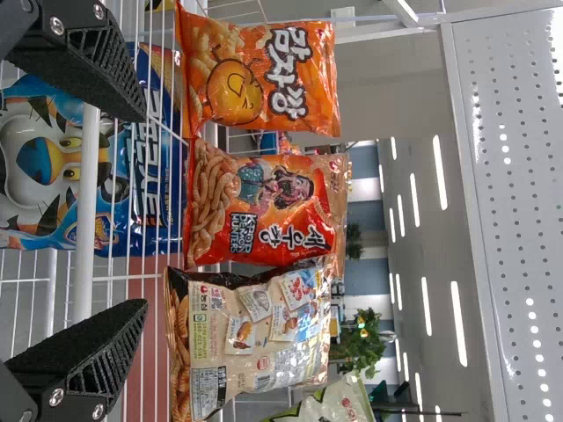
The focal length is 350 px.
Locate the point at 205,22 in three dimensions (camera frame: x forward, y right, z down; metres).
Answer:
(0.412, -0.096, -0.224)

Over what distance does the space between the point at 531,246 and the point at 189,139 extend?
0.439m

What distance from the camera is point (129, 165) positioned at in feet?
1.375

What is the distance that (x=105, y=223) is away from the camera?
412 mm

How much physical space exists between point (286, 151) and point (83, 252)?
137.0 centimetres

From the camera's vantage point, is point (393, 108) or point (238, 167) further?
point (393, 108)

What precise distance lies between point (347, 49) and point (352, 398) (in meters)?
1.600

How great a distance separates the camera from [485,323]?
414 millimetres

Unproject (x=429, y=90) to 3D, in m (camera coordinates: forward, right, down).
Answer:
(1.758, 0.736, -0.604)

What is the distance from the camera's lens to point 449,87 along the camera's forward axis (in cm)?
46.4

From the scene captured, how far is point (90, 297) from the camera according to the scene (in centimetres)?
26.5

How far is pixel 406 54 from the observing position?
1600 mm

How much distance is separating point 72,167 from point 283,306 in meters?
0.296

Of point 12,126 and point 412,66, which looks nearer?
point 12,126

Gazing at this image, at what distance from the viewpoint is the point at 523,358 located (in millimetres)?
401

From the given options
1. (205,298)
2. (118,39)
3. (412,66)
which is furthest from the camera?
(412,66)

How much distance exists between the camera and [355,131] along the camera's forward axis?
2.157 metres

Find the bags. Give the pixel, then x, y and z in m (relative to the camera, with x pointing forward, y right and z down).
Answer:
(256,212), at (0.420, -0.035, 0.004)
